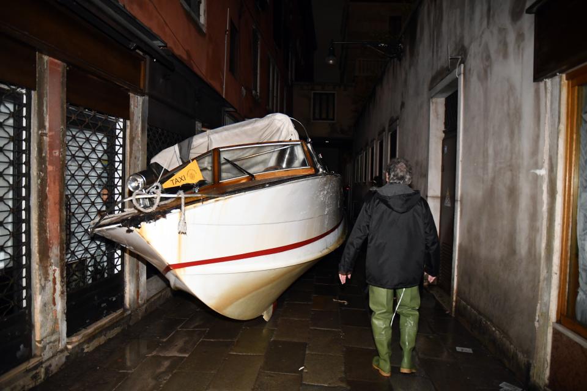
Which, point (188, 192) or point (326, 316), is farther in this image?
point (326, 316)

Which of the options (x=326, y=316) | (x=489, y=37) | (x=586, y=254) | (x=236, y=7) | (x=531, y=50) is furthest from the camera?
(x=236, y=7)

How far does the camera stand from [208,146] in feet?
14.7

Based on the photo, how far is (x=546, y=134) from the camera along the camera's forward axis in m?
2.72

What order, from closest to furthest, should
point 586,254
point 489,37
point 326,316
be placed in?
point 586,254 → point 489,37 → point 326,316

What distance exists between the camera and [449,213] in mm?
5117

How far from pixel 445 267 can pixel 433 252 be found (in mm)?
2432

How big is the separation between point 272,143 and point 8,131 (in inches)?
99.7

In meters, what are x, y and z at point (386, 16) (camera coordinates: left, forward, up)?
(-4.89, 19.20, 9.46)

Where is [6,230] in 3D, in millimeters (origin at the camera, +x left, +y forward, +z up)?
(2150, 2727, -259)

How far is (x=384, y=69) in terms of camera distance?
366 inches

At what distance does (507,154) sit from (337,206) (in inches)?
100

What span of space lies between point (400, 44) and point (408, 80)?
107 centimetres

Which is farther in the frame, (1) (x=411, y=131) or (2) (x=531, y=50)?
(1) (x=411, y=131)

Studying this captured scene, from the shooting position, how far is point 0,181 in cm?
282

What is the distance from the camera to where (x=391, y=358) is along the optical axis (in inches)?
134

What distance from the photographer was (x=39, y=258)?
9.71 feet

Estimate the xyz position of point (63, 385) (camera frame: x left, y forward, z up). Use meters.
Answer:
(1.85, 2.92, -1.53)

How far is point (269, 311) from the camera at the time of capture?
427 cm

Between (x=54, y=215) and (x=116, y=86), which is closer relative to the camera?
(x=54, y=215)

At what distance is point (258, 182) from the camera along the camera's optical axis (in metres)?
3.62

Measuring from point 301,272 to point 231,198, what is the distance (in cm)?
171

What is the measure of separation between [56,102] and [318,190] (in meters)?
2.61
